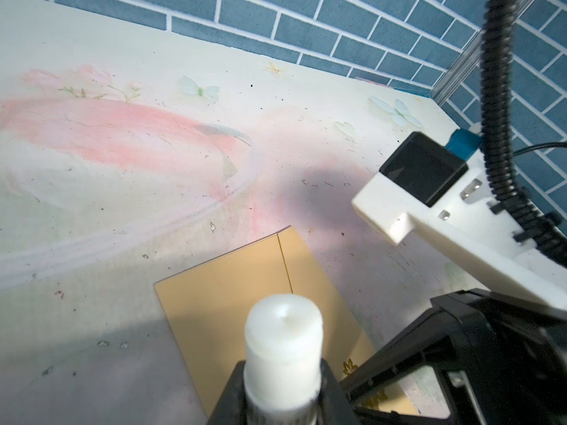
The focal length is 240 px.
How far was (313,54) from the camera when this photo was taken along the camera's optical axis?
460mm

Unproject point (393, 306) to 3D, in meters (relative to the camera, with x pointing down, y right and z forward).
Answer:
(0.074, 0.091, 0.195)

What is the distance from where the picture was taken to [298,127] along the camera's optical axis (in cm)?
30.5

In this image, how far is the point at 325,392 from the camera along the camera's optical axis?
0.07 metres

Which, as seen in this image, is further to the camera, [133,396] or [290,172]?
[290,172]

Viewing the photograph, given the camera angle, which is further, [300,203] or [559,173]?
[559,173]

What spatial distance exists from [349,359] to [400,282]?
9.4 cm

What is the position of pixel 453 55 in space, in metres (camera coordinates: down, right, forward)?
(-0.336, 0.391, 0.588)

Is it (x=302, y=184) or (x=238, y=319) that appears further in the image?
(x=302, y=184)

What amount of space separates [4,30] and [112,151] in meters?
0.16

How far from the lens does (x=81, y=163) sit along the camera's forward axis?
0.554ft

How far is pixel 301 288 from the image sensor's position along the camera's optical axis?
0.17 m

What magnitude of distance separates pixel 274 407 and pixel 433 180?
4.38 inches

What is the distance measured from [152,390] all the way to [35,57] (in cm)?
27.4

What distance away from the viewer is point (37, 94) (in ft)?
0.62

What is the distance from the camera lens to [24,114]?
175 mm

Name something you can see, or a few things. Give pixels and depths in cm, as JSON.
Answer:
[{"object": "glue stick", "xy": [283, 338], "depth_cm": 6.1}]

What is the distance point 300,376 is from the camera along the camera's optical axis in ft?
0.20
